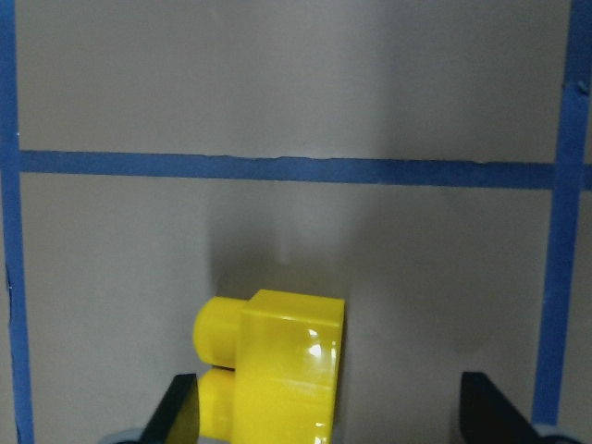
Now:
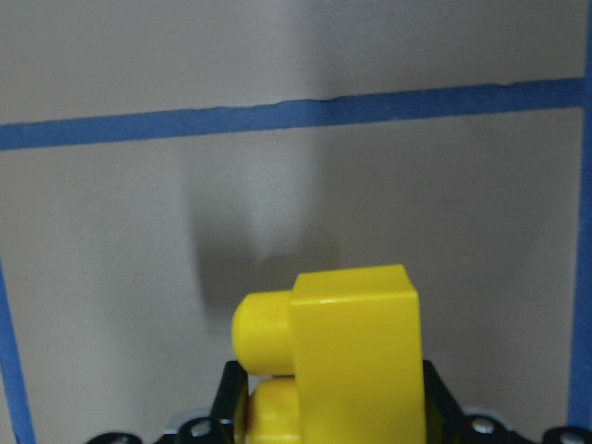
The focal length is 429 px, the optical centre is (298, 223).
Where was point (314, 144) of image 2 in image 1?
[305, 197]
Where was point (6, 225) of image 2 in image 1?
[33, 236]
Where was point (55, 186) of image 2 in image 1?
[78, 208]
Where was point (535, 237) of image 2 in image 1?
[499, 303]
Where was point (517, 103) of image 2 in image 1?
[491, 180]
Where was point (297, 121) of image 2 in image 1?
[293, 175]
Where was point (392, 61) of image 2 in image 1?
[381, 132]
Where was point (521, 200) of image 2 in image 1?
[489, 267]
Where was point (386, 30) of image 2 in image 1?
[378, 104]
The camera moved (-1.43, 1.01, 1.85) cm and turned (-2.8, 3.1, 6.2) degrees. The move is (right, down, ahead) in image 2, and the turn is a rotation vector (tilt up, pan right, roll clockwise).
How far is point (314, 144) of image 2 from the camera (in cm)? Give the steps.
Same point in image 1: (305, 197)
Lens distortion: small
With the camera's turn undone = (305, 197) rotated by (2.8, -3.1, -6.2) degrees = (278, 177)
Shift in x = 278 - 314 = -36 px
Pixels from centre = 278 - 298 = -20 px
Depth = (focal length × move right - pixels from centre × move ahead) / shift = (429 × (-1.43) - (-20) × 1.85) / (-36) = (-613.47 - (-37)) / (-36) = -576.47 / (-36) = 16.0 cm
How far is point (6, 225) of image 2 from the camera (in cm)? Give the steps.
Same point in image 1: (33, 236)
Lens distortion: small
With the camera's turn undone = (33, 236) rotated by (2.8, -3.1, -6.2) degrees = (2, 246)
Shift in y = 246 - 225 = 21 px
Pixels from centre = 246 - 223 = 23 px
Depth = (focal length × move down - pixels from centre × move ahead) / shift = (429 × 1.01 - 23 × 1.85) / 21 = (433.29 - 42.55) / 21 = 390.74 / 21 = 18.6 cm
